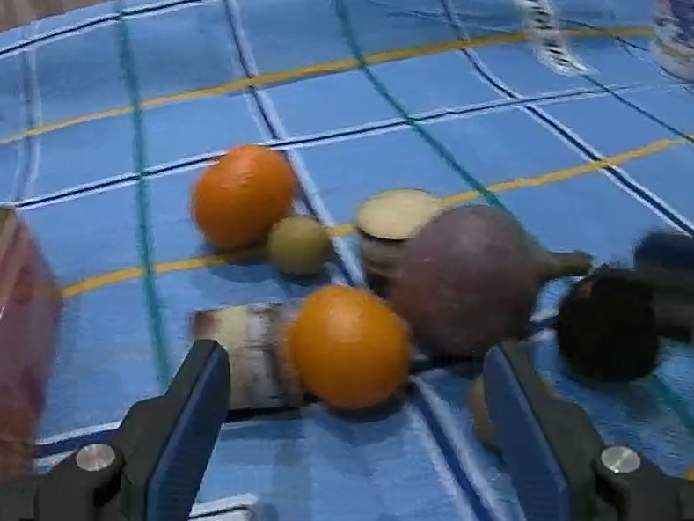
Bucketing x into two bins where bin 0 is the right half, which does the large purple fruit at (464,280) fall in, column 0 or column 1?
column 0

Does moving the small greenish fruit at (300,246) a short way to the left in the image take it farther from the large purple fruit at (464,280)?
yes

